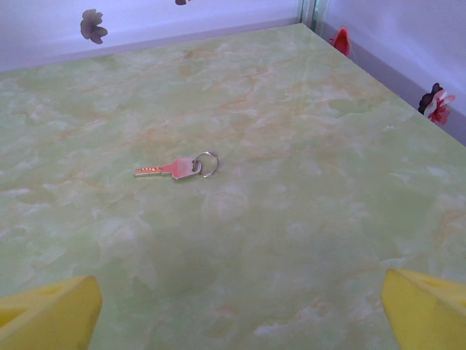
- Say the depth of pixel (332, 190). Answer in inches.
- It's roughly 8.1in from the lens.
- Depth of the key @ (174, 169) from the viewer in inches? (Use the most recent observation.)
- Its depth is about 8.7in.
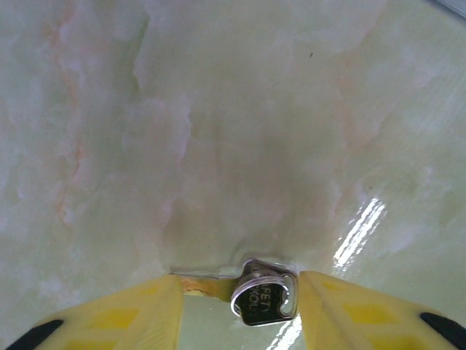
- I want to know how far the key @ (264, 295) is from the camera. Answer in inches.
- Its depth is about 4.2in.
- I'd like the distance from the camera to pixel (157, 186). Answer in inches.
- Approximately 4.2in.
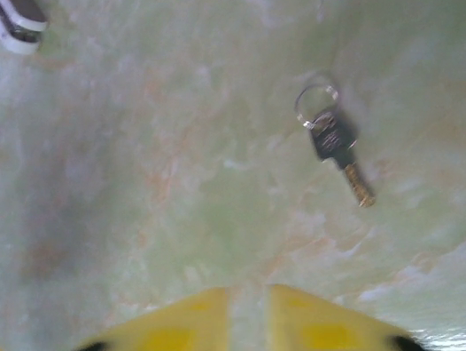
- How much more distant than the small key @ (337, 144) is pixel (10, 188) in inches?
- I'd say 8.7in.
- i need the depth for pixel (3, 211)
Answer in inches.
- Approximately 16.4in.
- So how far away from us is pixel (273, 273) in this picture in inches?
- About 8.3in from the camera.
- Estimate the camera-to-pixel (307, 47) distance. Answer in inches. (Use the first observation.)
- Somewhere near 14.5in.
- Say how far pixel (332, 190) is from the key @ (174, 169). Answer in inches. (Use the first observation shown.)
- About 4.7in.
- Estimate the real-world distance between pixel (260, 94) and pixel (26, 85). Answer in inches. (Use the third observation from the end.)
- ~10.4in
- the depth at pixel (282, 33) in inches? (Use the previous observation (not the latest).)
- Roughly 3.7in from the viewpoint.
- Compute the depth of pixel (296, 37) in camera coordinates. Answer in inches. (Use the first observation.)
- About 15.3in from the camera.
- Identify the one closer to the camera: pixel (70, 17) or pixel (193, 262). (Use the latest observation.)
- Pixel (193, 262) is nearer the lens.
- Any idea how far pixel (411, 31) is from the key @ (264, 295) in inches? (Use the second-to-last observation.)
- I get 4.1in.
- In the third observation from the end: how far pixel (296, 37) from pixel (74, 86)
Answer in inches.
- roughly 11.3in
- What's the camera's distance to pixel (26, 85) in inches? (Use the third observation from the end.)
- It's about 12.5in away.
